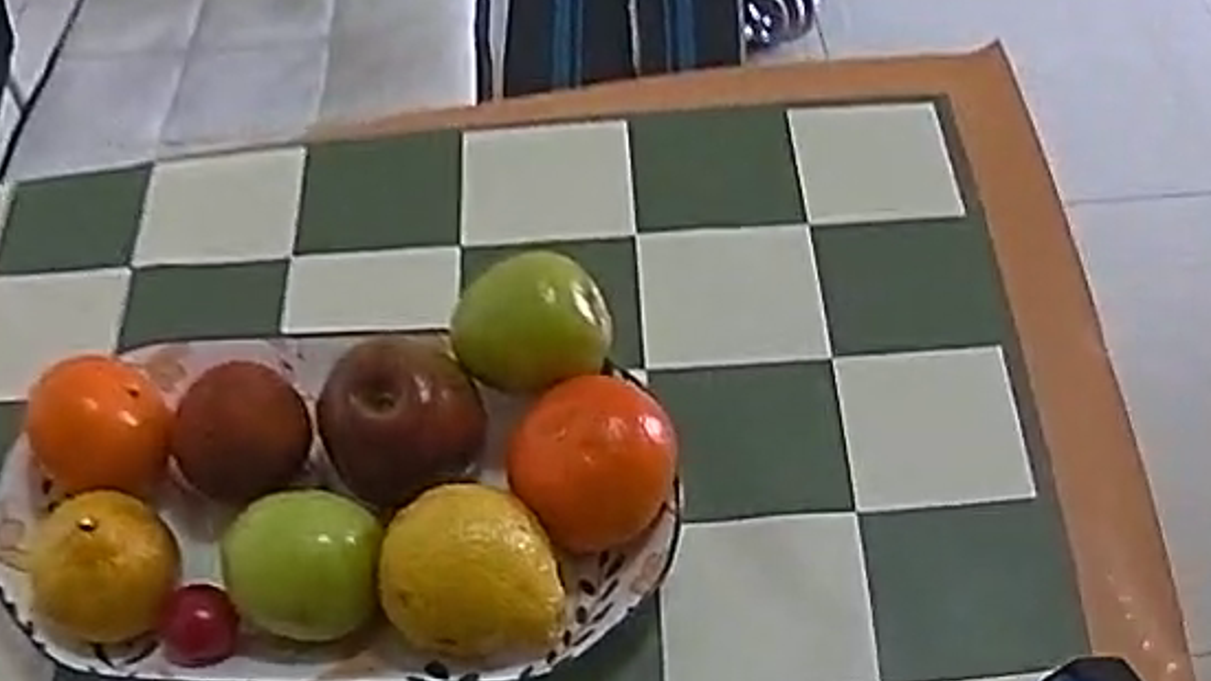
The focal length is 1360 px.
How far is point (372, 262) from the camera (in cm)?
62.1
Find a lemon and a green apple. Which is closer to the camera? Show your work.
Lemon: at (464, 574), depth ≈ 44.9 cm
Green apple: at (537, 315), depth ≈ 50.6 cm
Depths: 44.9 < 50.6
Closer to the camera: lemon
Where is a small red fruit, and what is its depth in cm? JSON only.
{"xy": [194, 622], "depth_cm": 47.7}
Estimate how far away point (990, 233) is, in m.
0.587
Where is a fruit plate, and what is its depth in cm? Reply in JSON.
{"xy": [609, 583], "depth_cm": 48.6}
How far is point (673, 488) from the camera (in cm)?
49.4
